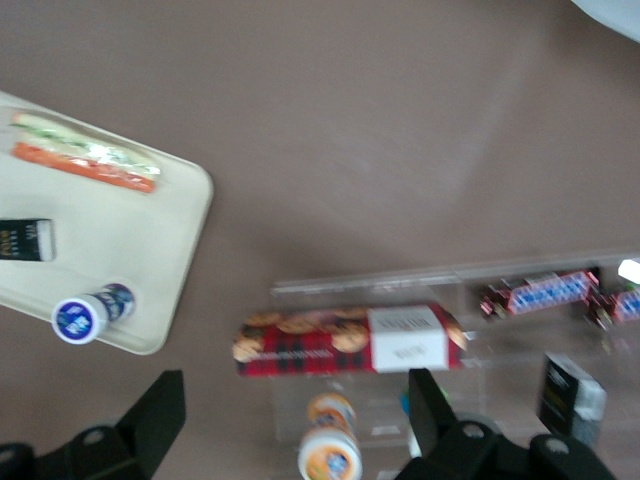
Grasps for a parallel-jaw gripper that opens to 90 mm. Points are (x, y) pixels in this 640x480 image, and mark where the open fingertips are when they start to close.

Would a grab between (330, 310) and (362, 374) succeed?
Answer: Yes

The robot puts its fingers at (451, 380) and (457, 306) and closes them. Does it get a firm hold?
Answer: No

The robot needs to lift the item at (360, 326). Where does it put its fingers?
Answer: [[354, 378], [357, 304]]

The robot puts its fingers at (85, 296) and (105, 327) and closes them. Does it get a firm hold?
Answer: No

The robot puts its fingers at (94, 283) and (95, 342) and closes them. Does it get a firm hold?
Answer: Yes

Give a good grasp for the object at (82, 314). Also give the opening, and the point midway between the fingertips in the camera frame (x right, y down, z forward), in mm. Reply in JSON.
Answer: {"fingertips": [[78, 285], [107, 340]], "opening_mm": 75, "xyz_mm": [-279, 88, 460]}

